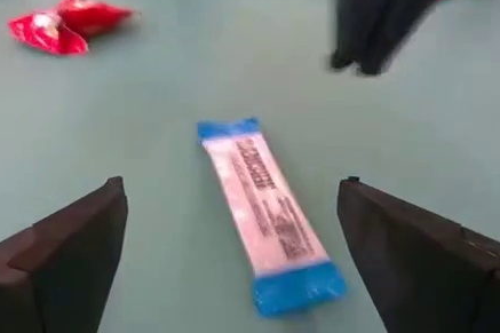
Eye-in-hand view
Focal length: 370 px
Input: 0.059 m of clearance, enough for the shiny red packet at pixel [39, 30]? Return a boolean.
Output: True
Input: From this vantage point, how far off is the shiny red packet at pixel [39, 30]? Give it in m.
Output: Its depth is about 0.225 m.
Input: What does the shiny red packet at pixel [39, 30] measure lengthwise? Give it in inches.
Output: Approximately 1.6 in.
